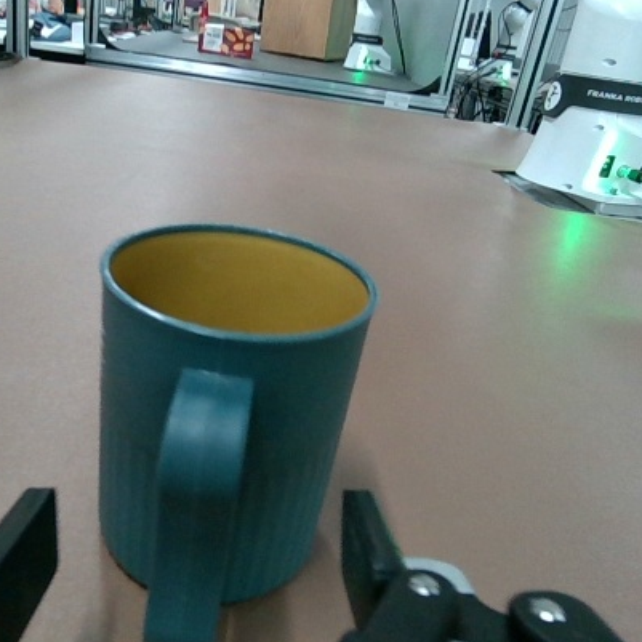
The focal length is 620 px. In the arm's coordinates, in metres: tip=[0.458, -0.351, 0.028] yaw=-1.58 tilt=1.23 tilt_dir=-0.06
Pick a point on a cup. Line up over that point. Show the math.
Cup: pixel (234, 367)
Where the gripper would land: (199, 510)
Offset right in the picture: about 0.004 m
Offset up in the picture: about 0.000 m
Picture right, in the arm's axes = (cos(yaw), sin(yaw)) = (cos(-1.58), sin(-1.58)) = (-0.009, -1.000)
Picture up, in the arm's axes = (-sin(yaw), cos(yaw)) = (1.000, -0.009)
Move = offset right * picture right + offset up * picture up = 0.004 * (-0.009, -1.000) + 0.000 * (1.000, -0.009) = (0.000, -0.004) m
Target = tip + move = (0.458, -0.351) + (0.000, -0.004) = (0.458, -0.355) m
Distance to move = sqrt(0.000^2 + (-0.004)^2) = 0.004 m
Already lined up (within 0.02 m)? 0.004 < 0.02, so yes
